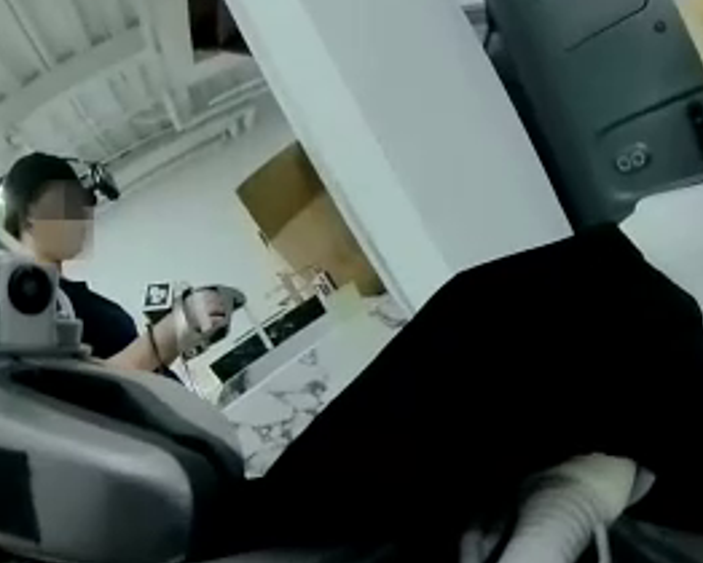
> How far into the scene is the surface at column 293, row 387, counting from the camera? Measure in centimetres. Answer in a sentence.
Seen from the camera, the surface at column 293, row 387 lies at a depth of 79.3 centimetres.
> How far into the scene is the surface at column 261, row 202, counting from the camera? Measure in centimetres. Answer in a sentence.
Seen from the camera, the surface at column 261, row 202 lies at a depth of 159.9 centimetres.
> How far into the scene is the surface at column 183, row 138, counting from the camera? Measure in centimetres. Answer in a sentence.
Seen from the camera, the surface at column 183, row 138 lies at a depth of 377.4 centimetres.
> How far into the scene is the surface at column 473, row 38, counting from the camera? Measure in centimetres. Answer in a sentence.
Seen from the camera, the surface at column 473, row 38 lies at a depth of 58.6 centimetres.
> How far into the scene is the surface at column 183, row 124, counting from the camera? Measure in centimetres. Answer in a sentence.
Seen from the camera, the surface at column 183, row 124 lies at a depth of 363.0 centimetres.
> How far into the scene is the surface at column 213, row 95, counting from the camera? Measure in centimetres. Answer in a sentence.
Seen from the camera, the surface at column 213, row 95 lies at a depth of 355.7 centimetres.
